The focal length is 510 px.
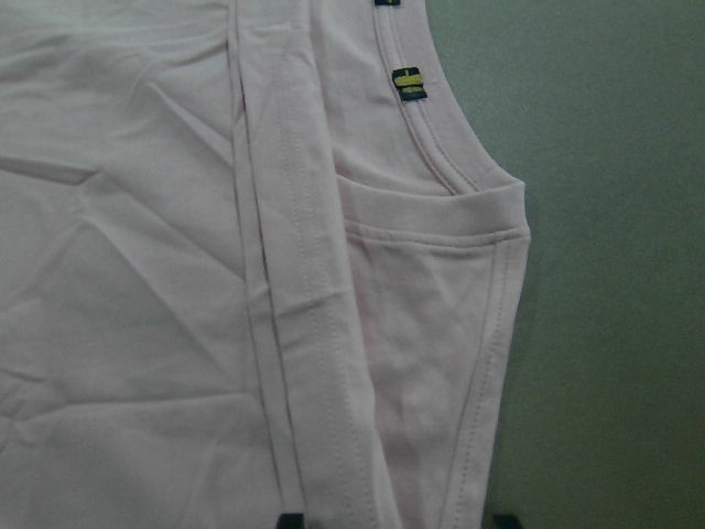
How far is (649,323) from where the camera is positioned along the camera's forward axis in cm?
17.9

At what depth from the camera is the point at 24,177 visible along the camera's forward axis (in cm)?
19.9

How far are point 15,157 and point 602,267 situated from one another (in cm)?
23.1

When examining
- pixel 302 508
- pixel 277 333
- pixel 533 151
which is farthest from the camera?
pixel 533 151

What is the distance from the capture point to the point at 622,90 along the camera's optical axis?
0.22 meters

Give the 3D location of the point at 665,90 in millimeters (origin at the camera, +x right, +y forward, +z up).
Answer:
(134, 217, 74)

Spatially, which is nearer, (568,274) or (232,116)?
(568,274)

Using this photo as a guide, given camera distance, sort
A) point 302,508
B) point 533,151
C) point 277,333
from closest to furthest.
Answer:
point 302,508, point 277,333, point 533,151

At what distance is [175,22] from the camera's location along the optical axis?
0.746ft

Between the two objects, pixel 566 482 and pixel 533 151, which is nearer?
pixel 566 482

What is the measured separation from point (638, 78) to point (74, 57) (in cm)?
24.4

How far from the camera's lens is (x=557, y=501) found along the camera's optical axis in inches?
6.20

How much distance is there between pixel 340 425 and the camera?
0.16 meters

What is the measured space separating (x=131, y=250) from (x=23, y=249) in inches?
1.59

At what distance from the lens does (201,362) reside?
0.565 ft

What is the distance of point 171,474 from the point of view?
159mm

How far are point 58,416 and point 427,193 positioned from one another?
15.0cm

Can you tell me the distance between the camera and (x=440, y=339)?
0.17m

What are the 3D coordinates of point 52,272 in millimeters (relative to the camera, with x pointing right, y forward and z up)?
(-109, 185, -4)

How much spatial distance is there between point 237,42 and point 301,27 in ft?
0.09

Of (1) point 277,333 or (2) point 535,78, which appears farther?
(2) point 535,78

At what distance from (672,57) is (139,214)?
23.6 cm

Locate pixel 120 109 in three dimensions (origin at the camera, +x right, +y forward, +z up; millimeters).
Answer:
(-96, 210, 63)
